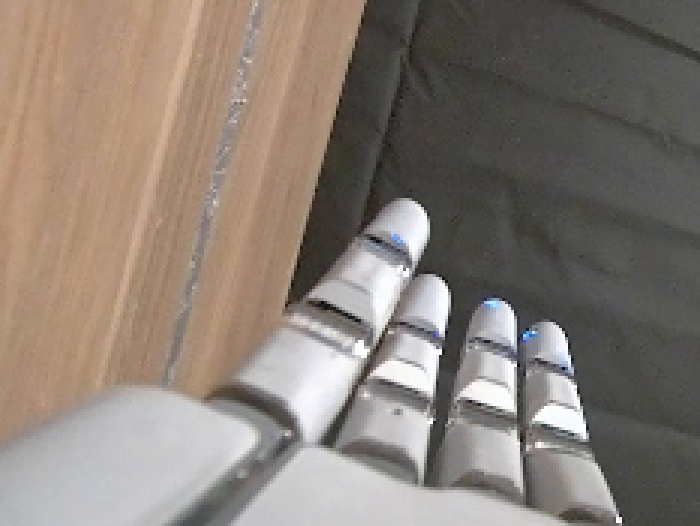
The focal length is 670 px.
1. Of the spot at pixel (662, 515) and the spot at pixel (19, 202), which has the smaller depth?
A) the spot at pixel (19, 202)
B) the spot at pixel (662, 515)
A
2. Of the spot at pixel (359, 223) and the spot at pixel (121, 259), which has the smaller depth?
A) the spot at pixel (121, 259)
B) the spot at pixel (359, 223)
A
3. What's the spatial distance between the spot at pixel (662, 515) and the spot at pixel (668, 314)?
A) 4.5cm
B) 2.1cm
C) 21.1cm
D) 9.7cm
C
